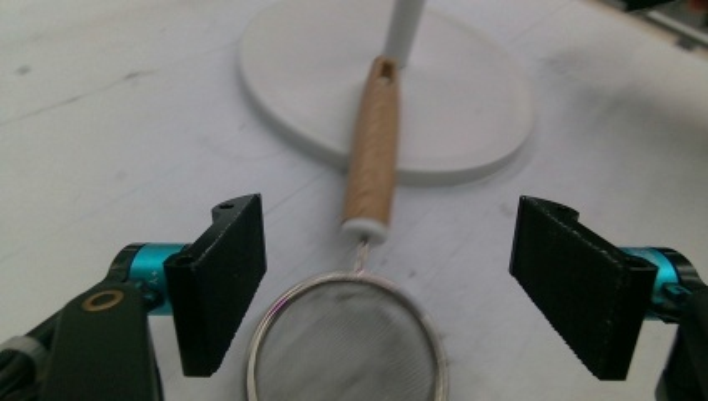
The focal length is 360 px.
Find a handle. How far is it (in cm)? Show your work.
Pixel: (374, 144)
Edge pixels: (353, 147), (396, 152)
Size in the image = √((396 − 353)² + (152 − 147)²) = 43 px
Actual size ≈ 2.1 cm
Depth = focal length × actual size / size in the image = 360 × 2.1 / 43 = 17.6 cm
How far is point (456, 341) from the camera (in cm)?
15.2
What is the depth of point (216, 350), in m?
0.075
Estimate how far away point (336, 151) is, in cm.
19.3
